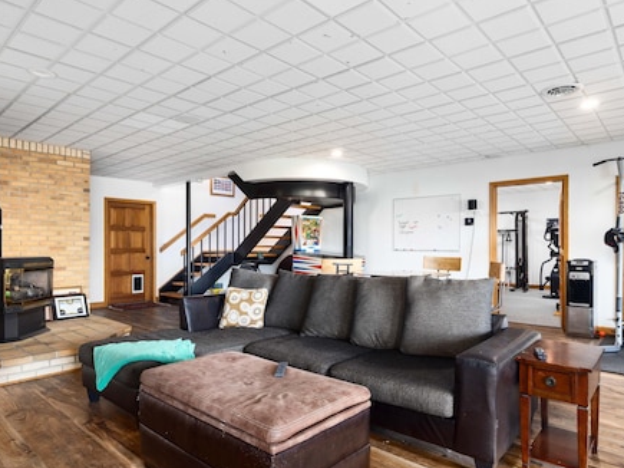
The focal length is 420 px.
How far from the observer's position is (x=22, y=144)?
557 cm

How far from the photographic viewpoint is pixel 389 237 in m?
7.67

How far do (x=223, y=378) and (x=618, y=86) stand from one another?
160 inches

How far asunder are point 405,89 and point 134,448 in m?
3.45

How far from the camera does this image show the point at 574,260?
18.5 feet

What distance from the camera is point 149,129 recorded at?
501 centimetres

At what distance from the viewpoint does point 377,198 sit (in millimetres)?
7878

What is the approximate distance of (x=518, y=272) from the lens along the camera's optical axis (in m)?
11.0

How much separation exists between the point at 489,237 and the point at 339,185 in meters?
2.55

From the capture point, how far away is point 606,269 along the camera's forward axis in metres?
5.62

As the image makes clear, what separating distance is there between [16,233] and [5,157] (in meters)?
0.99

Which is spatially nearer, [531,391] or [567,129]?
[531,391]

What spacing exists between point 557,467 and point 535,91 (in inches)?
122

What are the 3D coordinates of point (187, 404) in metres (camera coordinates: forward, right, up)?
(1.82, -0.56, -0.76)

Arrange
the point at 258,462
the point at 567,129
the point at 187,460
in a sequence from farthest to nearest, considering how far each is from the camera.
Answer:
the point at 567,129, the point at 187,460, the point at 258,462

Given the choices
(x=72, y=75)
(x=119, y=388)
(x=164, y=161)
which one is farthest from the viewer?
(x=164, y=161)

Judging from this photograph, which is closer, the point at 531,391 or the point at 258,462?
the point at 258,462

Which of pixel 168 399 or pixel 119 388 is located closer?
pixel 168 399

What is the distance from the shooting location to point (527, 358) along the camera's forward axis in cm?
212

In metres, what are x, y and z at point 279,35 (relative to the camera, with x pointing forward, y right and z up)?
(2.83, -0.22, 1.32)

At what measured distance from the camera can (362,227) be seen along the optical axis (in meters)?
8.08

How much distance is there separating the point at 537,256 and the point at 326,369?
1061 centimetres

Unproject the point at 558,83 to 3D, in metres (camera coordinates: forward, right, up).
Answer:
(3.64, 2.13, 1.28)
